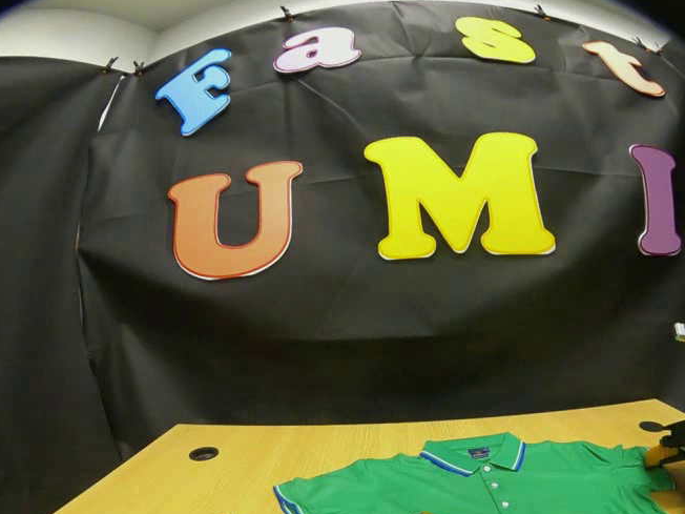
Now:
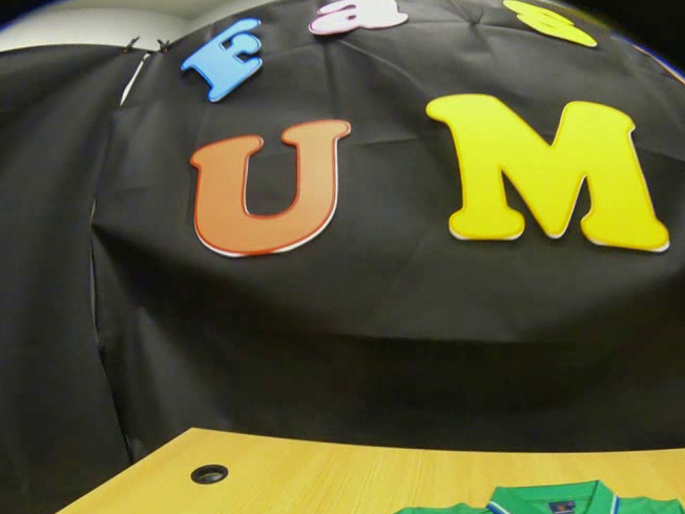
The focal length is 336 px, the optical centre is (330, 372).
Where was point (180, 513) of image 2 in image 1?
[181, 488]
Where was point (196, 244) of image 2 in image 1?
[176, 269]
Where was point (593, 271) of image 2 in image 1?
[492, 275]
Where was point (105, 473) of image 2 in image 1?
[96, 474]
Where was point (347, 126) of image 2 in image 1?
[299, 167]
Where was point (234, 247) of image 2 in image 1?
[209, 272]
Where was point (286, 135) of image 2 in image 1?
[249, 174]
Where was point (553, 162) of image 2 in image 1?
[461, 191]
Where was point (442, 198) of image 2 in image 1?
[373, 227]
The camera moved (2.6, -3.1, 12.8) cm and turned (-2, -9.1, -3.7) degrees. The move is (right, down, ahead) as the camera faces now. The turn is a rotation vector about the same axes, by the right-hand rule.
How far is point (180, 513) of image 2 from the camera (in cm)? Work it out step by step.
Match in image 1: (181, 488)
Lens distortion: too large to triangulate
Depth by eye ≈ 30.9 cm
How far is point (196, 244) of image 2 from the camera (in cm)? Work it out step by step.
Match in image 1: (176, 269)
Lens distortion: too large to triangulate
Depth by eye ≈ 47.5 cm
